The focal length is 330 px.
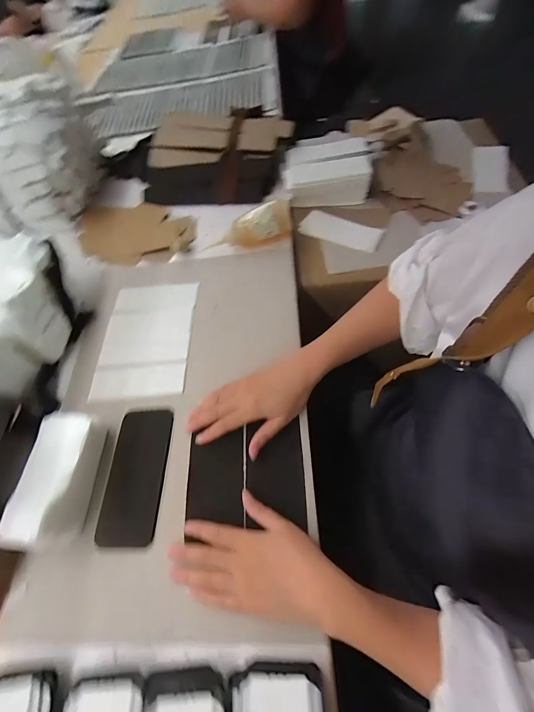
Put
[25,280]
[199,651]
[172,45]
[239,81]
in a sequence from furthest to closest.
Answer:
1. [172,45]
2. [239,81]
3. [25,280]
4. [199,651]

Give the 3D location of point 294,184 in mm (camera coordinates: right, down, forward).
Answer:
(51, -319, 613)

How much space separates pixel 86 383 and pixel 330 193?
547 millimetres

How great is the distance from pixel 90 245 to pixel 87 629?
61.6 centimetres

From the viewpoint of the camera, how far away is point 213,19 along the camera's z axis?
123.0 centimetres

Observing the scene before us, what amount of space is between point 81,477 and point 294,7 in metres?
1.347

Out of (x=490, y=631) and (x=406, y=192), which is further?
(x=406, y=192)

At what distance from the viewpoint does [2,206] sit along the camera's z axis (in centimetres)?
63.6

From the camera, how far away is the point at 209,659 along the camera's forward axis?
1.059ft

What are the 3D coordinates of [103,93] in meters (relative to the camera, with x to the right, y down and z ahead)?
(-0.510, -0.816, 1.025)

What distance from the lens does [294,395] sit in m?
0.415

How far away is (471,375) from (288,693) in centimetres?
31.3

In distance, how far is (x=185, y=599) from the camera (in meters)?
0.355

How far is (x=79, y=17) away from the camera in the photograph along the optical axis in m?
1.385

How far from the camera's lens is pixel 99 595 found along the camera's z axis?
365 mm

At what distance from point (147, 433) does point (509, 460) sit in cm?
41.0

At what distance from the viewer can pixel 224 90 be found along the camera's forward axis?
3.365ft

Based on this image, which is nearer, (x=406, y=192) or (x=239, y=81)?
(x=406, y=192)

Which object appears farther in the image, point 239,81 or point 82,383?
point 239,81

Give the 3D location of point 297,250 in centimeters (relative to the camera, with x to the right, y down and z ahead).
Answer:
(5.6, -19.5, 60.5)

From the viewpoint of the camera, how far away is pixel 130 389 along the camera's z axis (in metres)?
0.492

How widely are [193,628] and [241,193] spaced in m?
0.723

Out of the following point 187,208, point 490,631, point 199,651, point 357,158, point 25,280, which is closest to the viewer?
point 490,631
